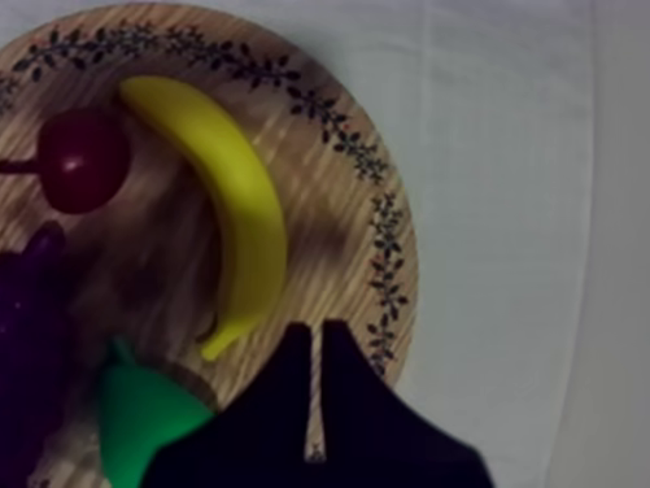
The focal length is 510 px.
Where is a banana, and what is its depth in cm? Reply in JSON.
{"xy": [178, 110], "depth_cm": 22.2}
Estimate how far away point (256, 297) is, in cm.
24.5
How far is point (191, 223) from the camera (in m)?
0.255
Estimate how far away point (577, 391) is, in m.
0.417
